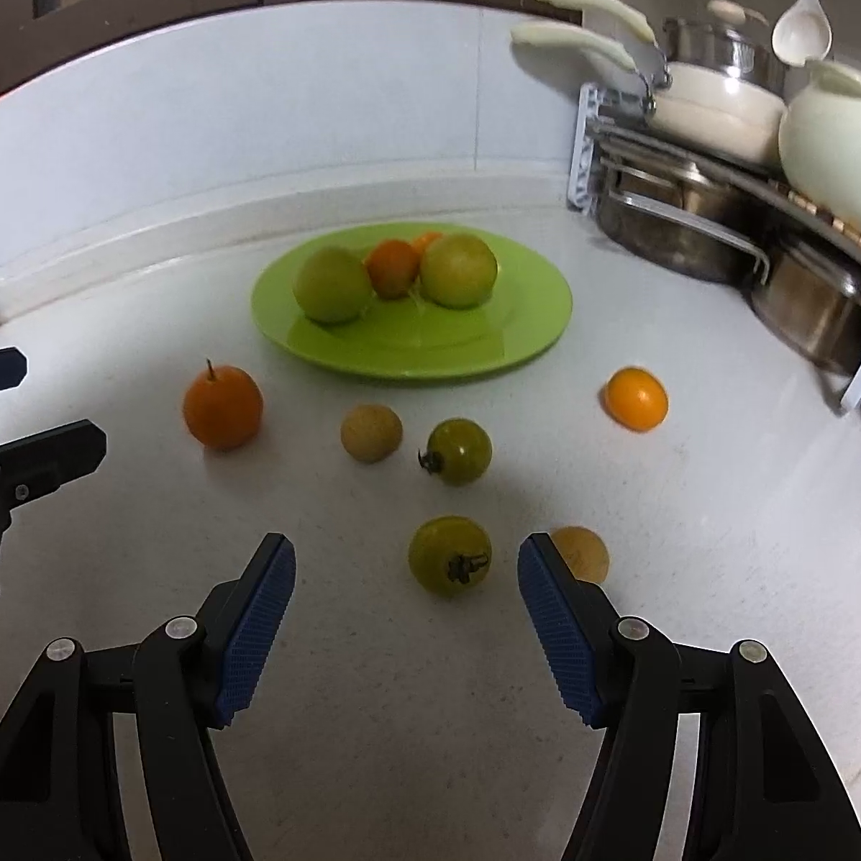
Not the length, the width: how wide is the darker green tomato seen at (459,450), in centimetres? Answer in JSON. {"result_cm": 2.8}
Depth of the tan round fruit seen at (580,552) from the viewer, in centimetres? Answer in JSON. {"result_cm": 14.2}
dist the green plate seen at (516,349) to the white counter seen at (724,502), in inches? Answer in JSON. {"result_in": 5.5}
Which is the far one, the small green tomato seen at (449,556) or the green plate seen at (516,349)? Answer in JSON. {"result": "green plate"}
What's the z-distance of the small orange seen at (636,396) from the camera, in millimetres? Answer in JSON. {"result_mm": 202}
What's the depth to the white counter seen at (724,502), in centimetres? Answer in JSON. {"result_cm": 17.9}
